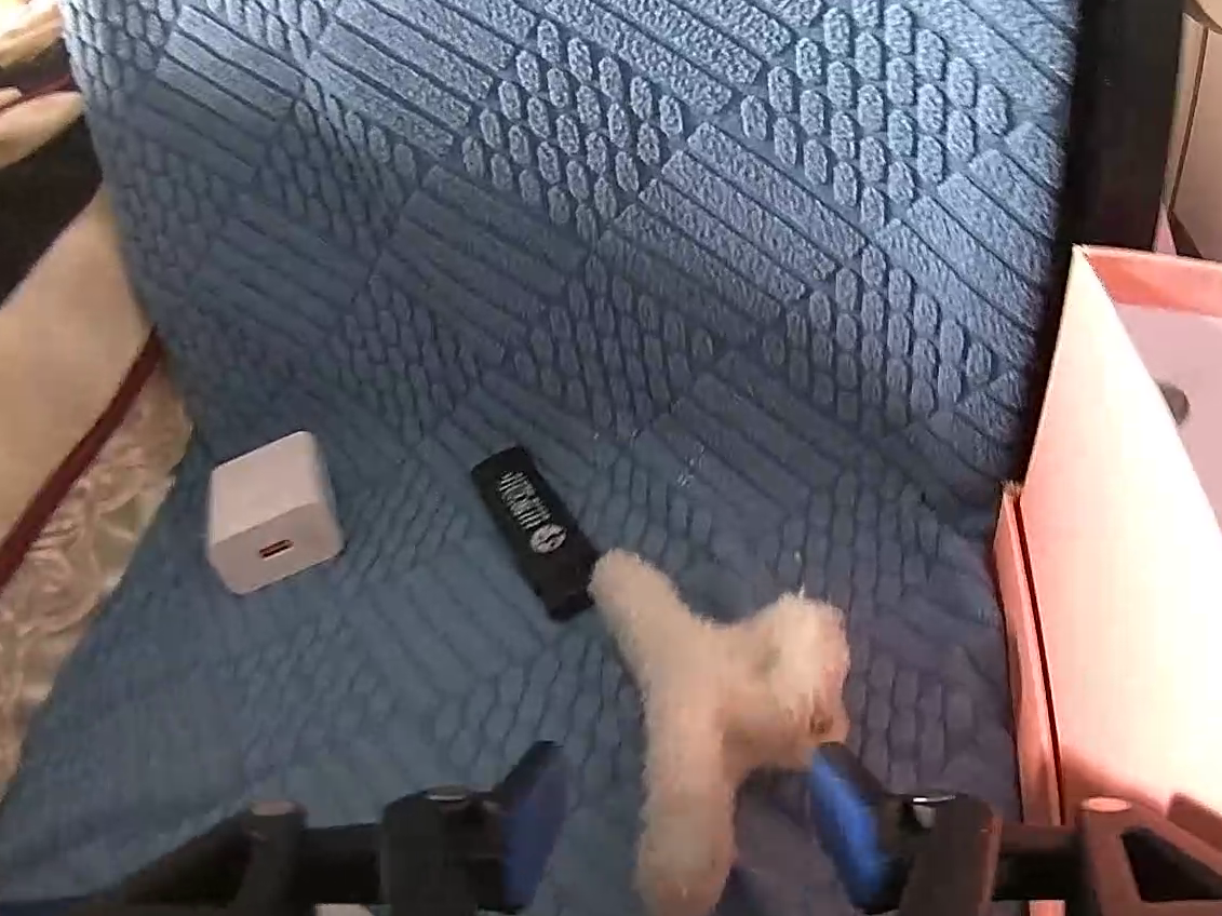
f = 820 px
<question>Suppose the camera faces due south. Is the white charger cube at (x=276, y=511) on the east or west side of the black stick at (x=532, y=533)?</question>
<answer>east</answer>
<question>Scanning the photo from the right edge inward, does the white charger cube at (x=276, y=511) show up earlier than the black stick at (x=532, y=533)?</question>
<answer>no</answer>
